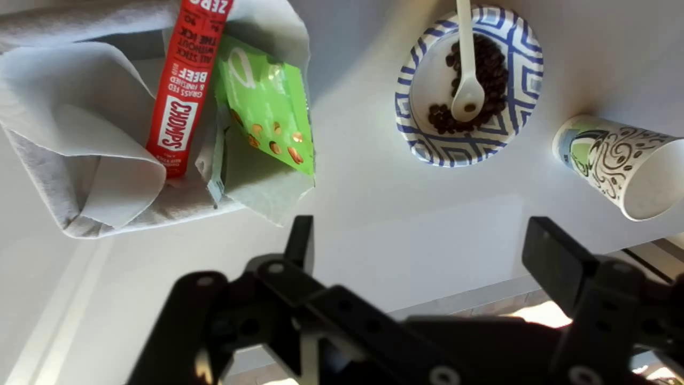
Query: Tell me the distance from the viewpoint to the green sachet located at (273, 105). Measure in inches. Round it. Spell it out.
Result: Ten inches.
Query: i need the depth for the surface at (312, 49)
Measure in inches. Round it. Spell it out.
Result: Fourteen inches.
Query: In the actual world, the green sachet located at (273, 105) is how far from the surface at (40, 315) in inches? Round it. Spell it out.
Result: Fourteen inches.
Query: The surface at (346, 197) is further than the surface at (626, 275) by how much in inches? Round it. Spell it out.
Result: Thirteen inches.
Query: What is the distance between the camera and the surface at (177, 100) in inches? Round it. Spell it out.
Result: Ten inches.
Query: What is the distance between the surface at (391, 250) and the surface at (177, 100), measured point to point in inches? Round it. Spell it out.
Result: Twelve inches.
